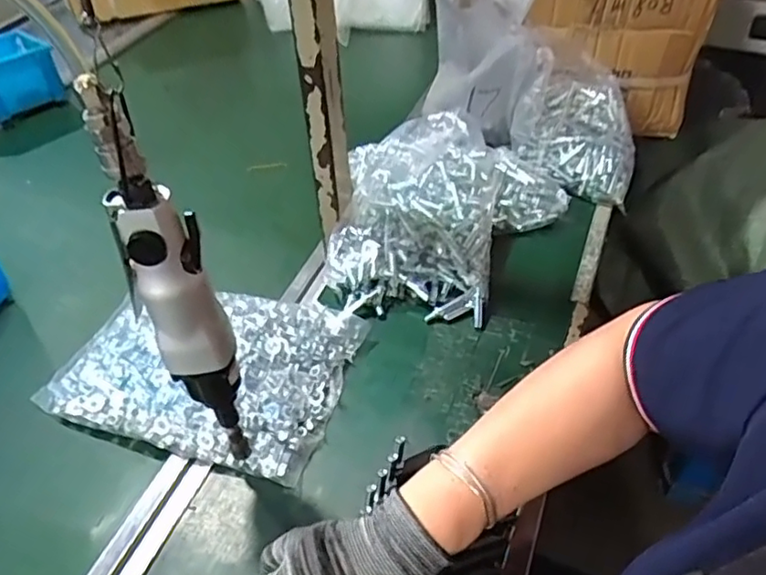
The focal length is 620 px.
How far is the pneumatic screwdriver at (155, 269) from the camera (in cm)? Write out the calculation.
Opposite edges: (117, 89), (239, 461)
Physical size across the view ~ 26.8 cm
Size in the image = sqrt((239 - 117)**2 + (461 - 89)**2) = 391 px
Depth = focal length * physical size / size in the image = 620 * 26.8 / 391 = 42.5 cm
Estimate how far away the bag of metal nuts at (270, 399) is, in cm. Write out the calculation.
Opposite edges: (34, 401), (368, 325)
Physical size across the view ~ 33.8 cm
Size in the image = sqrt((368 - 34)**2 + (401 - 325)**2) = 343 px
Depth = focal length * physical size / size in the image = 620 * 33.8 / 343 = 61.1 cm
